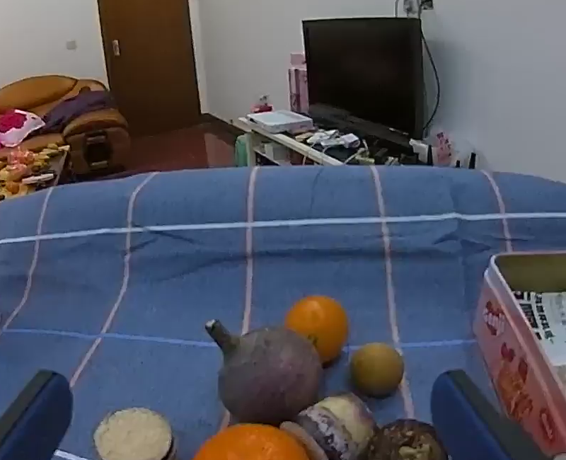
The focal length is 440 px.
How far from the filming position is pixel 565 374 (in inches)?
7.85

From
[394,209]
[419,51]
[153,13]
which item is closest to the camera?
[394,209]

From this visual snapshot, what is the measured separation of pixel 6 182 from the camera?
162.9 cm

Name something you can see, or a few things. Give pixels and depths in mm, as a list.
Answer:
- purple bulb-shaped fruit [269, 373]: 175 mm
- open pink tin [523, 369]: 171 mm

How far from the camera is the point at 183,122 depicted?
4.381m

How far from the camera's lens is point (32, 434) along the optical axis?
0.241 feet

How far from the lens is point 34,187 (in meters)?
1.604

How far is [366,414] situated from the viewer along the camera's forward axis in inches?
6.48

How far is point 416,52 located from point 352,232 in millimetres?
1350

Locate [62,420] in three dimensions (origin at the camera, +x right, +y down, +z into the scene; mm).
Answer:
(-53, 46, 88)

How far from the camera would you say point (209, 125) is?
4362mm

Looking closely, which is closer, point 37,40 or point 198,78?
point 37,40

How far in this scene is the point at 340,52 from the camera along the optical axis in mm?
1783

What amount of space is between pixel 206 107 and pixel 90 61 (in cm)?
131.2

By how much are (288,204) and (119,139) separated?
3.079 m

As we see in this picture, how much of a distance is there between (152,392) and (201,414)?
1.25 inches

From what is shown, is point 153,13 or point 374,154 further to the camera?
point 153,13

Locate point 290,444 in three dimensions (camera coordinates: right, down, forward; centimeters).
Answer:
(0.4, 8.0, 14.8)
